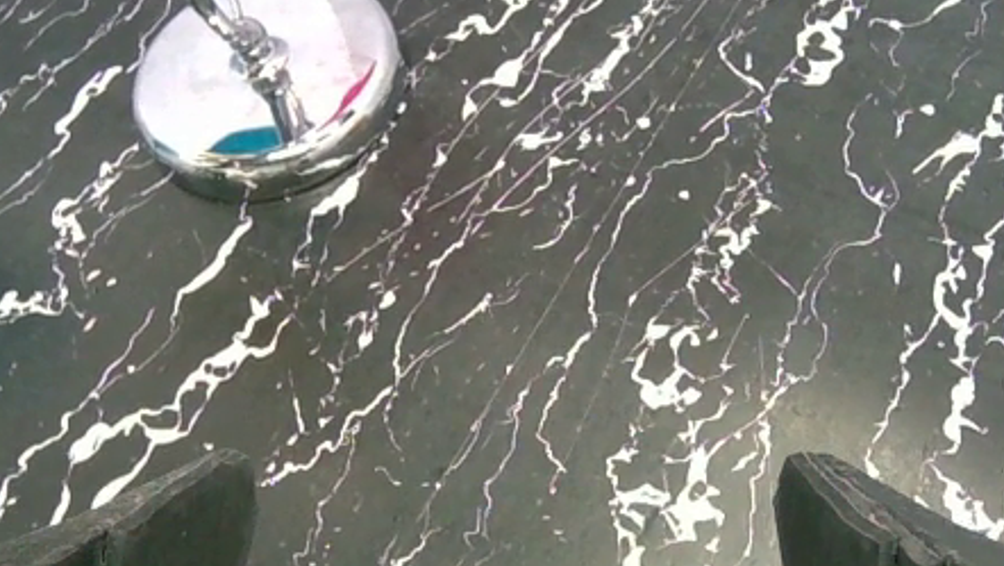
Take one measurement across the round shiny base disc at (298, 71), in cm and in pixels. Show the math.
Real size ≈ 13.7 cm
Endpoints: (150, 146), (392, 25)
Size in pixels = √((392 − 150)² + (146 − 25)²) = 271 px
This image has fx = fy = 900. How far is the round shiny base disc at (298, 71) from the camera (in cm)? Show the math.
Depth = focal length × real size / size in pixels = 900 × 13.7 / 271 = 45.5 cm
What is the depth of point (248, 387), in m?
0.401
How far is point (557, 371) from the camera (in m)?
0.387
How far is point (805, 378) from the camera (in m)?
0.372
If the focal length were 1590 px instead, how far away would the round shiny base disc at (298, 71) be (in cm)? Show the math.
Depth = focal length × real size / size in pixels = 1590 × 13.7 / 271 = 80.4 cm
